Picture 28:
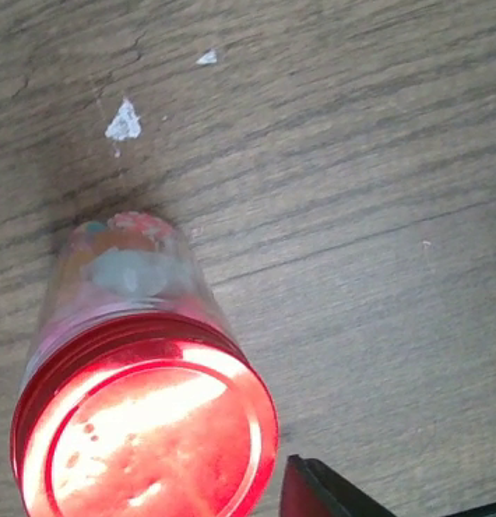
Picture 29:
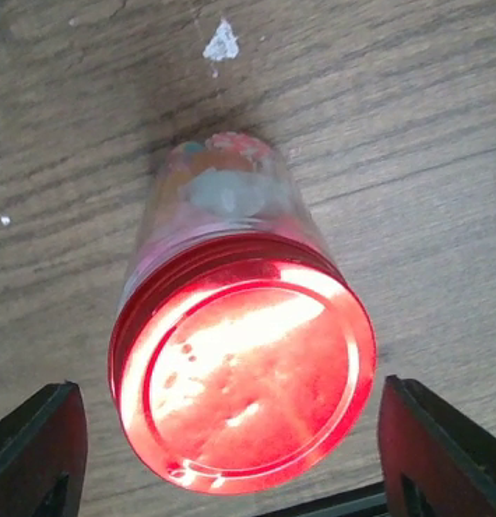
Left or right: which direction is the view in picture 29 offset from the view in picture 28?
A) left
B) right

A

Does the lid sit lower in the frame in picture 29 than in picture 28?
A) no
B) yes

A

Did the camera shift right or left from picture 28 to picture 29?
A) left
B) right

A

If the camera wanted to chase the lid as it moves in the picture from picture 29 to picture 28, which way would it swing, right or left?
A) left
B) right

A

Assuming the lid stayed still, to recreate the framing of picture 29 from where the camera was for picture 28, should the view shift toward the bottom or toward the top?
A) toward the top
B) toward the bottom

B

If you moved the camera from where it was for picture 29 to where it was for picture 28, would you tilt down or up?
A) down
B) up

B

